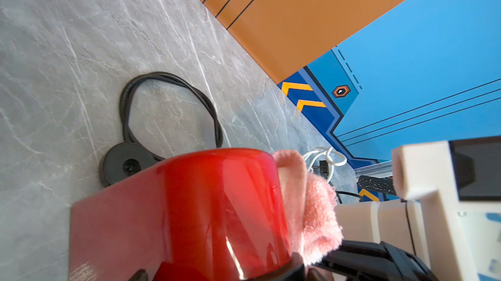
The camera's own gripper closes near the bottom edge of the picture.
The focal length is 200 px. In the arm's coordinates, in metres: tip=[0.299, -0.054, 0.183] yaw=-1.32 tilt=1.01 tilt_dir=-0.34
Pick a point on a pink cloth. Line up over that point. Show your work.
Pink cloth: at (316, 237)
Where the gripper would land: (228, 279)
Error right in the image ≈ 0.057 m
Error up in the image ≈ 0.017 m
Image right, in the arm's axes = (cos(yaw), sin(yaw)) = (cos(-1.32), sin(-1.32)) = (0.248, -0.969)
Image up, in the arm's axes = (-sin(yaw), cos(yaw)) = (0.969, 0.248)
Move = error right × image right + error up × image up = 0.057 × (0.248, -0.969) + 0.017 × (0.969, 0.248) = (0.031, -0.051) m
Target = tip + move = (0.299, -0.054) + (0.031, -0.051) = (0.330, -0.105) m
Length of the move = √(0.031² + (-0.051)²) = 0.060 m
Lined up to begin with (within 0.02 m)? 0.060 ≥ 0.02, so no
